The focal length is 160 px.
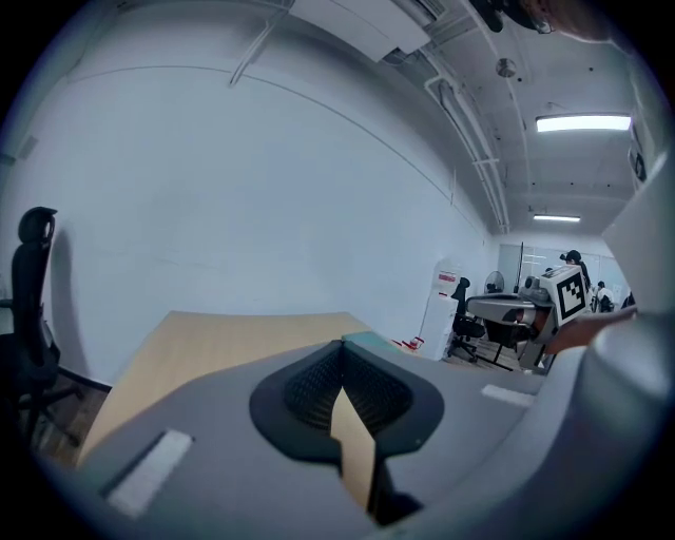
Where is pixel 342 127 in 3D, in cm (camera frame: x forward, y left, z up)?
(86.3, -3.1, 94.9)

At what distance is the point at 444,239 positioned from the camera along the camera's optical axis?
1784mm

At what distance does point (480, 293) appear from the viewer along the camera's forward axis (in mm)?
3591

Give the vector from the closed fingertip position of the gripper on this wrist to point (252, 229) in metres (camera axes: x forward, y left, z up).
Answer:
(0.603, 0.422, 0.244)

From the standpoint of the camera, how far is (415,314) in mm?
1617

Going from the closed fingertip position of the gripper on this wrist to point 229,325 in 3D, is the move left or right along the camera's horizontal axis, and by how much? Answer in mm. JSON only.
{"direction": "left", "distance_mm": 469}

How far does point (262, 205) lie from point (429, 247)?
1.636m

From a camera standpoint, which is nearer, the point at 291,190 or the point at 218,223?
the point at 218,223

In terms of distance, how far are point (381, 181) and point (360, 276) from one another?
28.95 inches

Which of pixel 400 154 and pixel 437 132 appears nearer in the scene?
pixel 400 154

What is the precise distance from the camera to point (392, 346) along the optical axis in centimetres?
58.4

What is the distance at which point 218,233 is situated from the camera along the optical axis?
2.077 ft

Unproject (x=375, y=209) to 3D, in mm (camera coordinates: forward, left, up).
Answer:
(1105, -280, 430)

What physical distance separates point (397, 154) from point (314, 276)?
1.242 metres

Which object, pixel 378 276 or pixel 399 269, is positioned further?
pixel 399 269

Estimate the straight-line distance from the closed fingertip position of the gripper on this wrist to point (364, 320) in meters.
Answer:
1.155

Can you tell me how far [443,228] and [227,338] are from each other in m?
2.246

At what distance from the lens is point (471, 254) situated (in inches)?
100.71

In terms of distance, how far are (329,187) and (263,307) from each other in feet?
2.566

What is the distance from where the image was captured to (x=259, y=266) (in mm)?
756

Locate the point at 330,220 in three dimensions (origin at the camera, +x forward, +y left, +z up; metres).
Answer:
(0.929, 0.042, 0.284)

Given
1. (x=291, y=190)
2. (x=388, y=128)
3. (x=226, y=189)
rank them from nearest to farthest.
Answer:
(x=226, y=189)
(x=291, y=190)
(x=388, y=128)

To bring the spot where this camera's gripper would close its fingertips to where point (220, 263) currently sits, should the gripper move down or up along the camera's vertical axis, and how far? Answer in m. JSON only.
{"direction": "up", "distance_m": 0.078}

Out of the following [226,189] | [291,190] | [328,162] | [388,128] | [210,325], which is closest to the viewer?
[210,325]

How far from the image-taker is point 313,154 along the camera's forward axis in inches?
31.72

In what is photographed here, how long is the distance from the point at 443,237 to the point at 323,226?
1.648m

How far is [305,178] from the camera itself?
809 mm
